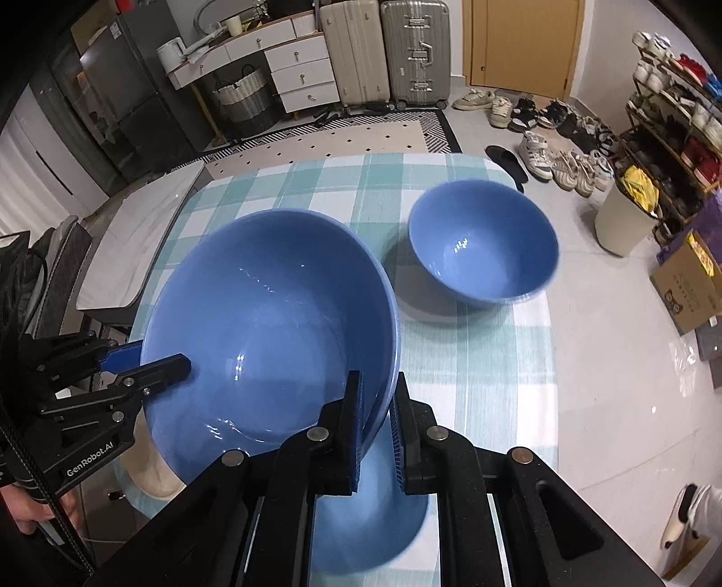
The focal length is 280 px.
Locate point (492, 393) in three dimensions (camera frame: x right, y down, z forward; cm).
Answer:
(13.2, 8.9, 27.9)

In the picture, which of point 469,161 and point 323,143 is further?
point 323,143

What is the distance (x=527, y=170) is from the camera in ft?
3.301

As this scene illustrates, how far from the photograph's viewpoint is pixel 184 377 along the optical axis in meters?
0.149

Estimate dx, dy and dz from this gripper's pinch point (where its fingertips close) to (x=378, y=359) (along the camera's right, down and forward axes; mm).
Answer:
(1, -13, 13)

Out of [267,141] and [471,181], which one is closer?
[471,181]

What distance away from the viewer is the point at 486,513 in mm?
47

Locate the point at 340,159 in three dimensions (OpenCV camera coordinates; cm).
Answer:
(-6.4, -29.6, 47.2)

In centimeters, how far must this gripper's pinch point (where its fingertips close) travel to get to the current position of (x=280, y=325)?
10.1

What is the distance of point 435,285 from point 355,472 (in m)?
0.294

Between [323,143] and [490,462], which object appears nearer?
[490,462]

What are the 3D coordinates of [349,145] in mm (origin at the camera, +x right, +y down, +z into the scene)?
(-119, -837, 1196)

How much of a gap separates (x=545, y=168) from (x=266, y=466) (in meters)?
1.365

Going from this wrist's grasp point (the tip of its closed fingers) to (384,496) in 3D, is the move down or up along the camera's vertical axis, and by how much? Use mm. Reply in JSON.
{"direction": "down", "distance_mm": 141}

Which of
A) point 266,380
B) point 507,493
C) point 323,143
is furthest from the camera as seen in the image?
point 323,143

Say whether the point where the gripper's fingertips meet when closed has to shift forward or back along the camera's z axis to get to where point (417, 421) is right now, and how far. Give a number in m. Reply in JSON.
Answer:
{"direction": "back", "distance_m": 0.042}

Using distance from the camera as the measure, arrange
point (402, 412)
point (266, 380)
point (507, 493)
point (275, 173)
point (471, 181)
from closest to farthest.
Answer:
1. point (507, 493)
2. point (402, 412)
3. point (266, 380)
4. point (471, 181)
5. point (275, 173)

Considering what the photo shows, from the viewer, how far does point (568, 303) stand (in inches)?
29.70

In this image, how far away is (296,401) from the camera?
184 mm

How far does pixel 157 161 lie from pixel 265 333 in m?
2.318

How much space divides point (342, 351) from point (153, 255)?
744 millimetres

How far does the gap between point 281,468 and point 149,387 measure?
0.120 m

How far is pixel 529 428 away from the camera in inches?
10.08

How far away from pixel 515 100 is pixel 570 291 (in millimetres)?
1556

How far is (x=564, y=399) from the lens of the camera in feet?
2.113

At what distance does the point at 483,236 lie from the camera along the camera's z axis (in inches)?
13.05

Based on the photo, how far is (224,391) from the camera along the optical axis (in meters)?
0.178
